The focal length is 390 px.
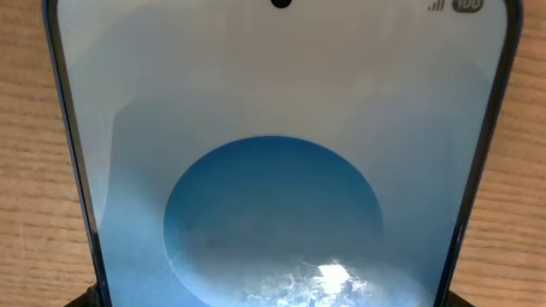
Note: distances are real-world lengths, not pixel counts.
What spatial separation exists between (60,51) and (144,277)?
0.05 meters

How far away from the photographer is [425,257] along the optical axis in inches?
3.08

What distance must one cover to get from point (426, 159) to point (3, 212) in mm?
123

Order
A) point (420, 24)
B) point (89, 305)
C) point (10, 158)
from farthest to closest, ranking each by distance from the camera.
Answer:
point (10, 158) > point (89, 305) > point (420, 24)

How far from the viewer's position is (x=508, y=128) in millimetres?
119

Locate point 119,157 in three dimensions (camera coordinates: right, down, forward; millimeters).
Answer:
(-28, 1, 72)

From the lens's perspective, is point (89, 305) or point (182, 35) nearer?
point (182, 35)

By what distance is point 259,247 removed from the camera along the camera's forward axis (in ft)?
0.26

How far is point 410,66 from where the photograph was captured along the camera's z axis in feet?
0.21

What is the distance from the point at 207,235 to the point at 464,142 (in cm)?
5.1

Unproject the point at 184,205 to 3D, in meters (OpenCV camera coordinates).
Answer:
(-0.017, 0.010, 0.075)

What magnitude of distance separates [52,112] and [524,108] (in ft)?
0.45

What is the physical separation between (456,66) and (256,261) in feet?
0.17

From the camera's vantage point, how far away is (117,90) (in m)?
0.07

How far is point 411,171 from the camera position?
72 mm

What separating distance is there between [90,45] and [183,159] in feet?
0.08

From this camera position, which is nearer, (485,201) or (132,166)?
(132,166)

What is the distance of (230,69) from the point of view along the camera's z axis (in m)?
0.07

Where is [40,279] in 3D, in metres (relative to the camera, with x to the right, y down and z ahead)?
(-0.078, 0.042, 0.127)

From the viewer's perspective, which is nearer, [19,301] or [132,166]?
[132,166]

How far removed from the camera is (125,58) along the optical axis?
0.07 meters

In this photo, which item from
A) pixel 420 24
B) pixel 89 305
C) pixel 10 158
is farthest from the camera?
pixel 10 158

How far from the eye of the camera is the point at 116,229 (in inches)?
3.08
